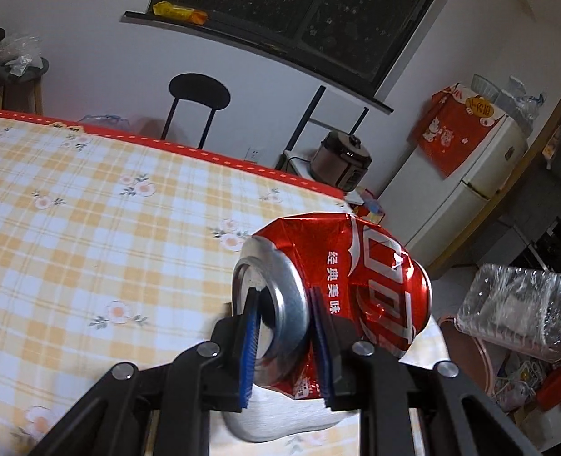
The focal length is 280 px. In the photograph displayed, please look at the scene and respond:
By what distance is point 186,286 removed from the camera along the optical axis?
0.342m

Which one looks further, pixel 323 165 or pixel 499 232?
pixel 499 232

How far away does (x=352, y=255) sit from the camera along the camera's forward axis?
0.400 feet

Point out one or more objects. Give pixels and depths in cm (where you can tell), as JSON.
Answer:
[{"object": "tabletop", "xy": [57, 232], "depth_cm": 29.3}, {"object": "crushed red soda can", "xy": [338, 296], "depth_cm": 11.6}, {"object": "clear plastic container", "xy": [520, 314]}]

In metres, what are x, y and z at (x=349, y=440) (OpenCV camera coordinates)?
(0.085, 0.264, 0.265)

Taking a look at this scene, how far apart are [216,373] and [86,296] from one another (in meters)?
0.286

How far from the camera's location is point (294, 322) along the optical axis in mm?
101

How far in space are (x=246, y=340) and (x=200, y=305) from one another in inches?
10.69

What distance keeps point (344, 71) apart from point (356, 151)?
1.922 ft

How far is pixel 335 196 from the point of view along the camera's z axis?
70.6cm

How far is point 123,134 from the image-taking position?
514 mm

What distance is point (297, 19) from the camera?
3.783 ft

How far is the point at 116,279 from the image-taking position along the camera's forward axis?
0.984ft

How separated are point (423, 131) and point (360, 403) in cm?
196.2

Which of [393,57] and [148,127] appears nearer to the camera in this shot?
[148,127]

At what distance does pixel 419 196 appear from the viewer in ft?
5.395

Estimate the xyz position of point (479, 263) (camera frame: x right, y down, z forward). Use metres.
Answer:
(2.440, 0.437, 2.781)

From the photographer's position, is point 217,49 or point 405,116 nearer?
point 217,49
